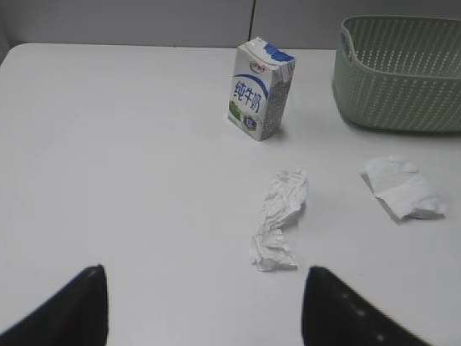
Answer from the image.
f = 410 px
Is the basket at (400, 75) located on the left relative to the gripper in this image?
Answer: no
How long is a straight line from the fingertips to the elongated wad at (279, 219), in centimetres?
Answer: 31.2 cm
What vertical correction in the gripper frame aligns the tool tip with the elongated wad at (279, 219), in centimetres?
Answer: down 10.5 cm
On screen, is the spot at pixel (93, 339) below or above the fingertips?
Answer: below
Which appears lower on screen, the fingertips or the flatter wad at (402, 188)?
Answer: the fingertips
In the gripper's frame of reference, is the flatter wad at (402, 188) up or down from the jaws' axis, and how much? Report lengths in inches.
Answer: down 3.5 in
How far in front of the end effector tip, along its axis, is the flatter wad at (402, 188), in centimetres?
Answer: 33.4 cm
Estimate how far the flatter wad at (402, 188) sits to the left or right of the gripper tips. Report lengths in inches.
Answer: right 8.8 in
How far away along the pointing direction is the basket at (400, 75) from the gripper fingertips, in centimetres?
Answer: 38.5 cm
